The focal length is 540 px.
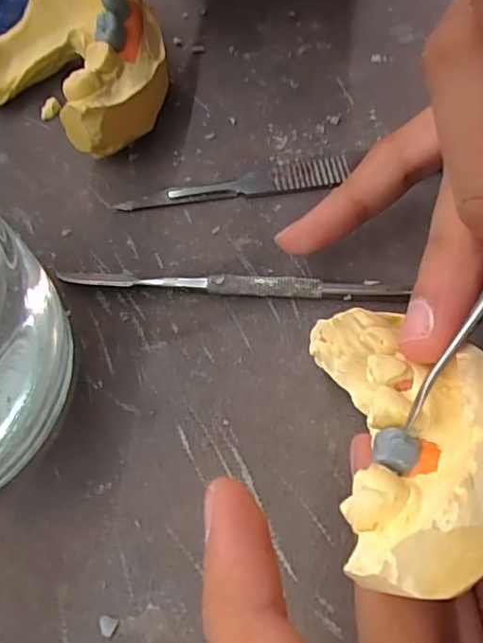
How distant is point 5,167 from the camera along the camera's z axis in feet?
0.58

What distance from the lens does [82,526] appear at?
0.12m

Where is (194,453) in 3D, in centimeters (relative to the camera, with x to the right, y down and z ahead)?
(-1.1, 3.2, 13.1)

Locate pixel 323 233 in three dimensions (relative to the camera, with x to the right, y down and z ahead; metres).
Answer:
(0.021, -0.023, 0.140)

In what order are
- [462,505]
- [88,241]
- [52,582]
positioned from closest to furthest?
[462,505], [52,582], [88,241]

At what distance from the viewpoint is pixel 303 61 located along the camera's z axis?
0.625ft

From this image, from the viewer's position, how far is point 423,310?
10.1 cm

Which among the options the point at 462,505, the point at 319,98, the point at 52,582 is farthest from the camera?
the point at 319,98

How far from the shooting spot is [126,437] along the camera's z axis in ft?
0.44

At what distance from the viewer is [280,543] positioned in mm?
121

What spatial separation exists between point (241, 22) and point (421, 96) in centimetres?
7.9

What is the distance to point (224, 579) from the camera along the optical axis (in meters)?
0.08

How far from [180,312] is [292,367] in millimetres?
34

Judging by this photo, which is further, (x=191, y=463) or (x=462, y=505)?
(x=191, y=463)

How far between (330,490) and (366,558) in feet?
0.14

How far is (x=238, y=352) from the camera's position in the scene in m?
0.14

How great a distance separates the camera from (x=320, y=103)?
18.0 cm

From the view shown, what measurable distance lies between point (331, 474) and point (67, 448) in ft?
0.21

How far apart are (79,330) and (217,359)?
3.9 cm

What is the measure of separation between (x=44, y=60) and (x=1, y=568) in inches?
6.28

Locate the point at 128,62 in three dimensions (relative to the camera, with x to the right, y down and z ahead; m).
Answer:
(-0.035, -0.079, 0.162)

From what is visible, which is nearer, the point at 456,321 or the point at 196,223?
the point at 456,321

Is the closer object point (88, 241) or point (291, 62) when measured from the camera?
point (88, 241)
